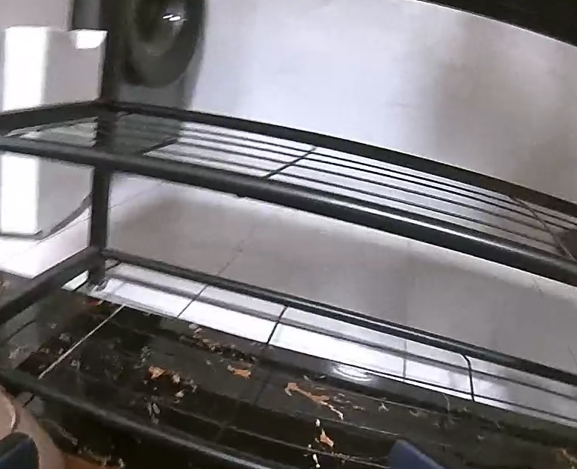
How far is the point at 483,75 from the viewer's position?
5.149ft

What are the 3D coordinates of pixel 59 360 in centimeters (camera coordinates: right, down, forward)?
(-24.4, 13.2, 54.5)

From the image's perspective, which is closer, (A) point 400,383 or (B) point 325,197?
(B) point 325,197

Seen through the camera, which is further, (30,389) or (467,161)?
(467,161)

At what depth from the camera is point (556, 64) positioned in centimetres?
150.8

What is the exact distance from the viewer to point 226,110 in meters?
1.769

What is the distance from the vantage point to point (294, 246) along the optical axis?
3.380 feet

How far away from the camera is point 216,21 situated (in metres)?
1.698

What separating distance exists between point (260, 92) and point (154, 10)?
1.394ft

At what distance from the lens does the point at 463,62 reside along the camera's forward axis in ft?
5.170

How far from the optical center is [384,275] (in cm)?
97.6

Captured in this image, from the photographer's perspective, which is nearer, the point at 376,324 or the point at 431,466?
the point at 431,466

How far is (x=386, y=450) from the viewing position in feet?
1.676

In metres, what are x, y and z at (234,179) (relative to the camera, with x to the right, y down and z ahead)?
(-0.032, -0.033, 0.332)

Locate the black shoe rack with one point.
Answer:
[287,173]

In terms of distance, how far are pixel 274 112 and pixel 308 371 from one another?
124.4 centimetres

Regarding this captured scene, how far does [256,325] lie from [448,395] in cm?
25.9

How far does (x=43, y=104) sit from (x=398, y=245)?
2.445 ft
